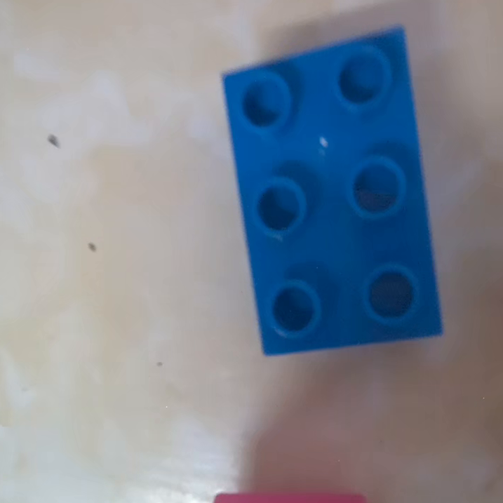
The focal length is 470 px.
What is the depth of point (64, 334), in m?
0.122
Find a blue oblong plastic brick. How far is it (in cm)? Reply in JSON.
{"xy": [331, 189], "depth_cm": 8.5}
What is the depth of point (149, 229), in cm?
11.5
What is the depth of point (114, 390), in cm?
12.0
